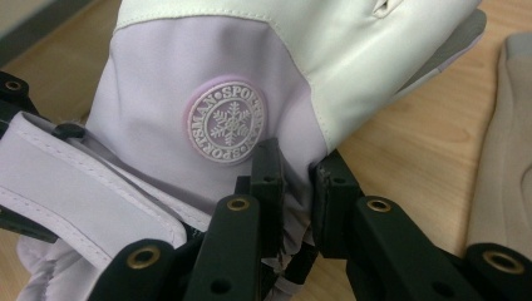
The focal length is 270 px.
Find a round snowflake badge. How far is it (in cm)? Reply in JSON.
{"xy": [227, 123], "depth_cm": 9.0}
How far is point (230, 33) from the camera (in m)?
0.079
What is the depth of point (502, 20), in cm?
21.7
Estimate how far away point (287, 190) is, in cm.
9.5
